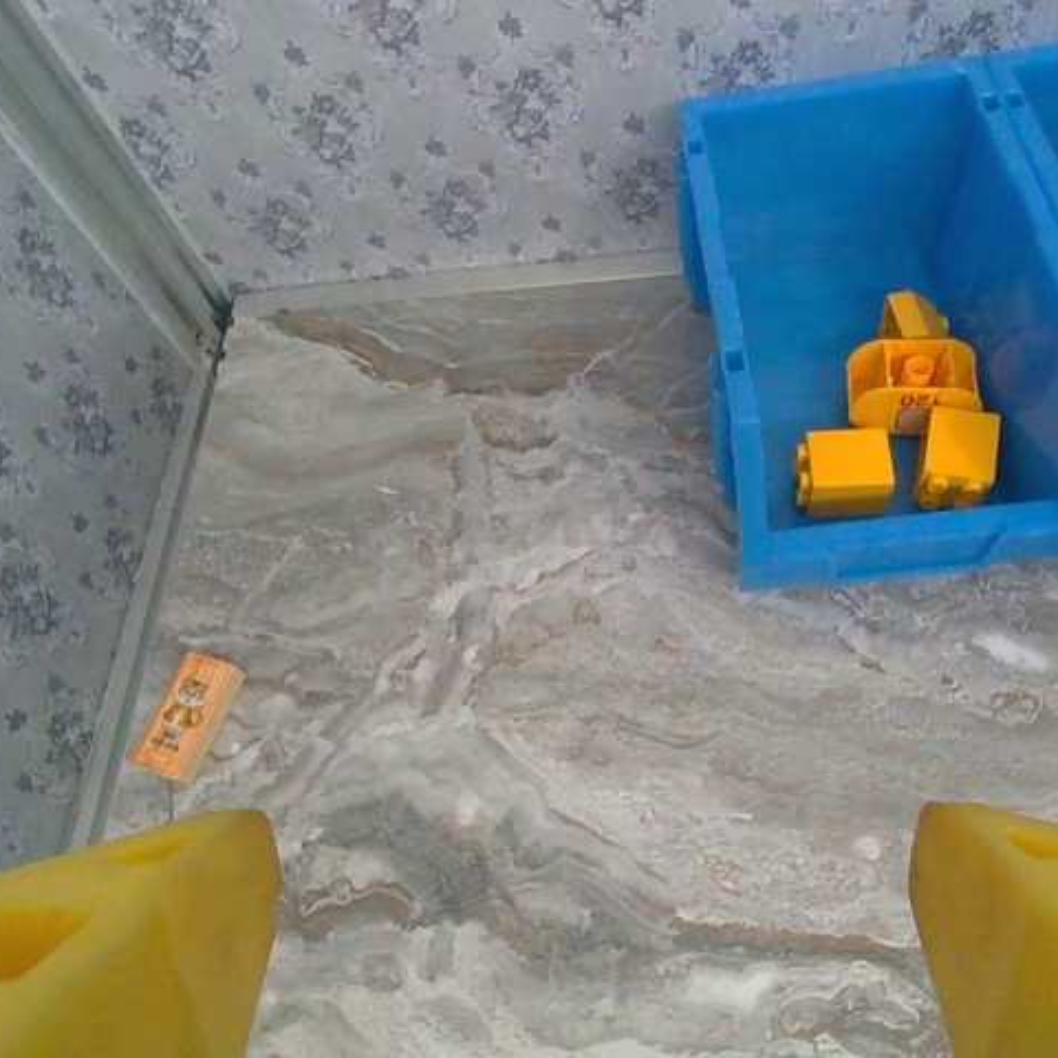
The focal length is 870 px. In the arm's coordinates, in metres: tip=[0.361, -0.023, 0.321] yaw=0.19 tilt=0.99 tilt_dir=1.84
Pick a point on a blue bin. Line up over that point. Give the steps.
Blue bin: pixel (975, 186)
Where the gripper would land: (683, 998)
Error right in the picture ≈ 0.170 m
Error up in the picture ≈ 0.349 m
Picture right, in the arm's axes = (cos(yaw), sin(yaw)) = (cos(0.19), sin(0.19)) = (0.982, 0.189)
Picture up, in the arm's axes = (-sin(yaw), cos(yaw)) = (-0.189, 0.982)
Move = error right × picture right + error up × picture up = 0.170 × (0.982, 0.189) + 0.349 × (-0.189, 0.982) = (0.101, 0.375) m
Goal = tip + move = (0.361, -0.023) + (0.101, 0.375) = (0.462, 0.352) m
Distance to move = √(0.101² + 0.375²) = 0.388 m
Lined up already (within 0.02 m)? 0.388 ≥ 0.02, so no
